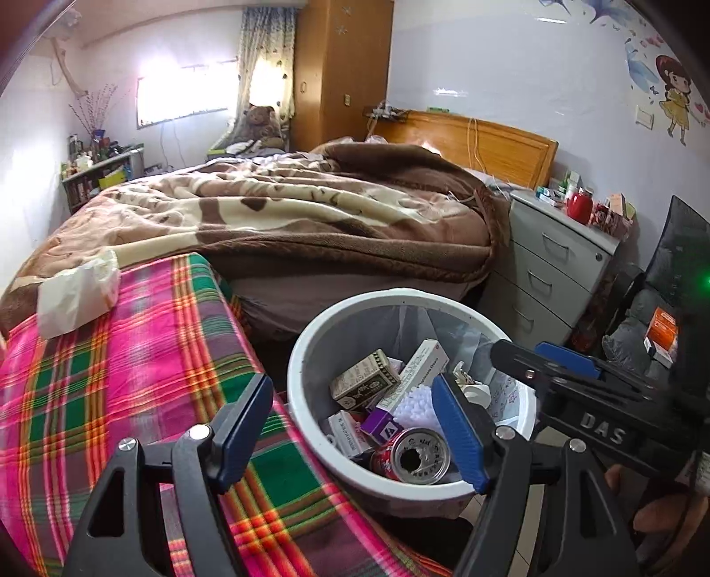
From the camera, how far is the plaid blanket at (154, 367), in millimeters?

Estimated at 213 mm.

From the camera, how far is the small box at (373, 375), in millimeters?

Estimated at 278 mm.

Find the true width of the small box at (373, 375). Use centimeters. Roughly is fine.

That'd be about 4 cm.

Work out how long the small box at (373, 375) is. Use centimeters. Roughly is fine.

Around 7 cm long.

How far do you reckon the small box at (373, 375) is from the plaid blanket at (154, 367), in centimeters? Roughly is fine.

Best guess: 23 cm.

